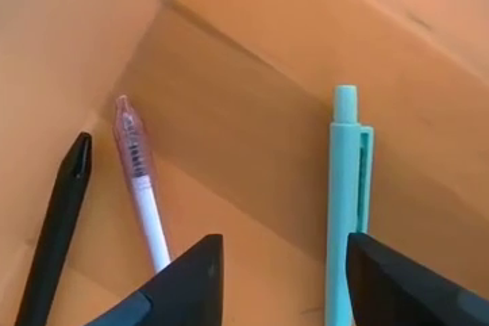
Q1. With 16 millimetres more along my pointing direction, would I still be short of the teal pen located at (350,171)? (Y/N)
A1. Y.

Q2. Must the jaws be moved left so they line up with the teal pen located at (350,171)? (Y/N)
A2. N.

